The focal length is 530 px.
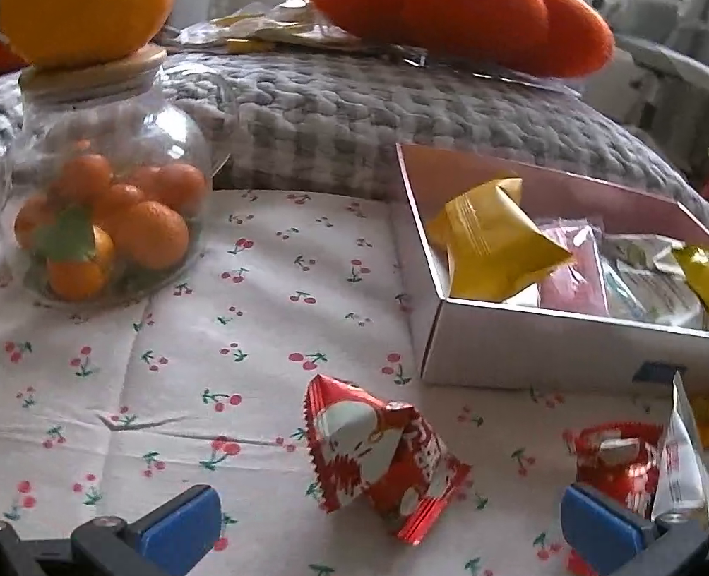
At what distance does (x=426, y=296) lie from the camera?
23.1 cm

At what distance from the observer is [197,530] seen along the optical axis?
11.3cm

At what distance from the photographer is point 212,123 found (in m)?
0.362

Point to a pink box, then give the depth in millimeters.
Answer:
[537, 349], 222 millimeters

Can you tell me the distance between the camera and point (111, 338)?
24.2 cm

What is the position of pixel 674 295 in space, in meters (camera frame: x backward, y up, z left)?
(-0.279, 0.001, -0.194)

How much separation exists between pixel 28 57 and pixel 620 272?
0.367 m

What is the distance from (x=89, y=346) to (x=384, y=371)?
0.479 ft

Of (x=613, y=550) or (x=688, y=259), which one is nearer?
(x=613, y=550)

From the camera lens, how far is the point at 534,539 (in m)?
0.173

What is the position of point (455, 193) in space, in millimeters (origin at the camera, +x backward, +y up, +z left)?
(-381, 71, -73)

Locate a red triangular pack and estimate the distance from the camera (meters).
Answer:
[381, 455], 0.169 meters

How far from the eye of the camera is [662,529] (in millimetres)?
81

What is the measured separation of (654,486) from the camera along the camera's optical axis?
156mm

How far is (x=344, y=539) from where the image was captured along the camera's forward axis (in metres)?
0.170

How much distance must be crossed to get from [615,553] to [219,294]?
0.236 m

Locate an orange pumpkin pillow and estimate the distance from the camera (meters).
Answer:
(459,10), 0.447 meters

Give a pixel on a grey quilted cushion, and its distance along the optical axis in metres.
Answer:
[360, 99], 0.397 metres

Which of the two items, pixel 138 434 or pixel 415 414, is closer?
pixel 415 414

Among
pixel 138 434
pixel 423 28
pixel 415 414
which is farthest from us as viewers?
pixel 423 28

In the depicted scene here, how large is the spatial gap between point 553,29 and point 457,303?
0.407 m
